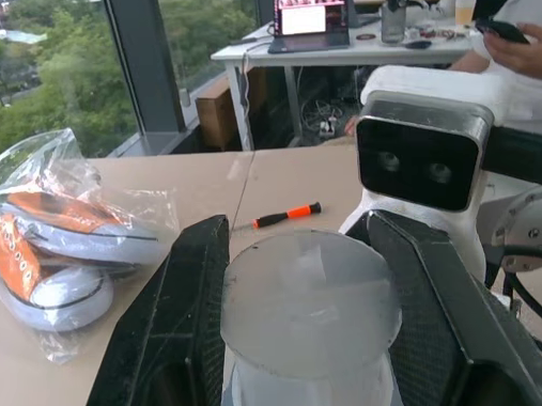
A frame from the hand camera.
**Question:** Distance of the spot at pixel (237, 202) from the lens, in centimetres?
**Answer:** roughly 59.4 centimetres

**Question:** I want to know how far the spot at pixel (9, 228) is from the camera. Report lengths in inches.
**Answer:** roughly 18.0 inches

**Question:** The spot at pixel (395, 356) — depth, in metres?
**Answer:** roughly 0.091 metres

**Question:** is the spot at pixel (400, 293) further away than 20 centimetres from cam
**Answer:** nope

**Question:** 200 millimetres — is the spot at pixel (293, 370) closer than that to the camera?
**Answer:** yep

